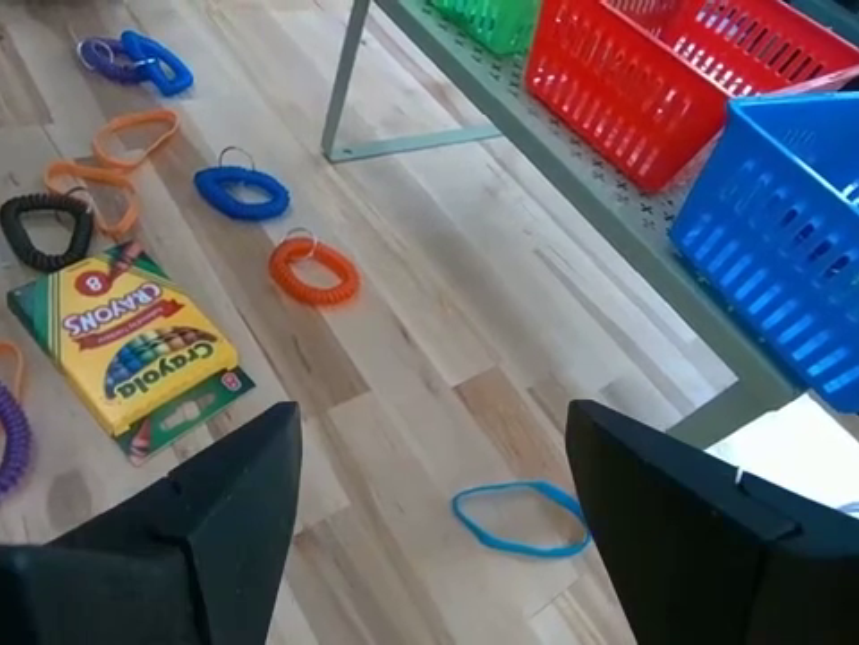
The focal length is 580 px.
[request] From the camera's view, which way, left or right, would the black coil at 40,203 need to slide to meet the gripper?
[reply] right
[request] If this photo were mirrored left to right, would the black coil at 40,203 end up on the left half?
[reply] no
